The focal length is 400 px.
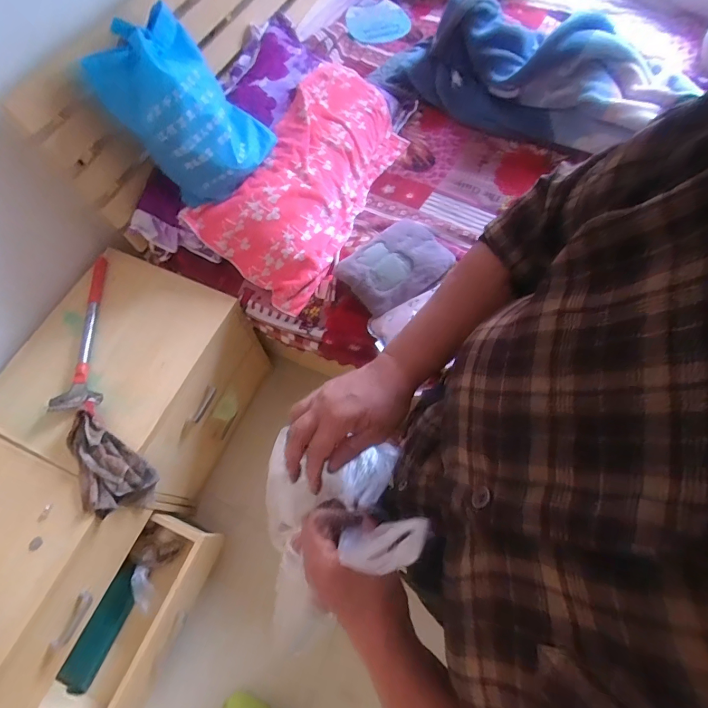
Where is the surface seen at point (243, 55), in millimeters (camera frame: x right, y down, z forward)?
(-306, -826, 1117)

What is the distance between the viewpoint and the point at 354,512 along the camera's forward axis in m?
0.344

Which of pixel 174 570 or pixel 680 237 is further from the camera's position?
pixel 174 570

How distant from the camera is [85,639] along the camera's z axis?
1.001 m

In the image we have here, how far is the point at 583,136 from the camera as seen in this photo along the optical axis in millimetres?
1081

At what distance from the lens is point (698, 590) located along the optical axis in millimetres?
142

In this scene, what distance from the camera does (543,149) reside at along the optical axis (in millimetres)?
1144

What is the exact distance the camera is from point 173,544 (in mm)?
1100

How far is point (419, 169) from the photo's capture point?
3.884 ft

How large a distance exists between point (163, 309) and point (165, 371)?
0.501 ft

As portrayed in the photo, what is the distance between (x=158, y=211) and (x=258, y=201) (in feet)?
0.960

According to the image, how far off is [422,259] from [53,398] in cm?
88.1

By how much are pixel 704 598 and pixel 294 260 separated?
90.5cm

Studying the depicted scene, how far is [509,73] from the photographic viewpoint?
113.2cm

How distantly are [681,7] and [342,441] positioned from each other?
1.753m

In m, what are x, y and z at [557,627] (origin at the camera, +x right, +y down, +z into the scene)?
(0.092, 0.123, 0.182)

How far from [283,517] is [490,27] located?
1375mm

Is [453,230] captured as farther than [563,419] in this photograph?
Yes

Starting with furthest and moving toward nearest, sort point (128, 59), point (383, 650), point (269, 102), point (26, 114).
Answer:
point (269, 102), point (26, 114), point (128, 59), point (383, 650)

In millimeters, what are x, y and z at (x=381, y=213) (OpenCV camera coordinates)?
(74, -383, 1098)

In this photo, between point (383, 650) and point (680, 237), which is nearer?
point (680, 237)

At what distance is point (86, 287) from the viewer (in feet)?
3.291

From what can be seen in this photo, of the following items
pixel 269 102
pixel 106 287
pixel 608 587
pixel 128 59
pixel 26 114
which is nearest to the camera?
pixel 608 587
